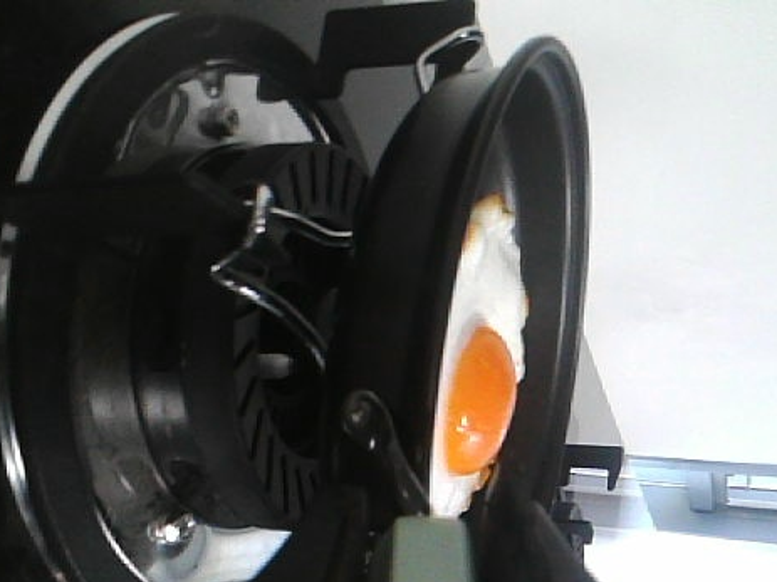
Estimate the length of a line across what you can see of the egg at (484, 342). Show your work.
Physical size ≈ 9.6 cm
Opposite edges: (466, 509), (501, 199)
Size in the image = √((501 − 466)² + (509 − 199)²) = 312 px
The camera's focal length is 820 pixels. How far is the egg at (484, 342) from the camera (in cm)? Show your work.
Depth = focal length × physical size ÷ size in the image = 820 × 9.6 ÷ 312 = 25.2 cm
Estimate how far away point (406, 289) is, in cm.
16.0
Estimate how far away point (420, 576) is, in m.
0.097
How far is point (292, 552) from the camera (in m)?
0.097
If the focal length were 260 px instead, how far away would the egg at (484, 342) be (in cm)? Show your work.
Depth = focal length × physical size ÷ size in the image = 260 × 9.6 ÷ 312 = 8.0 cm
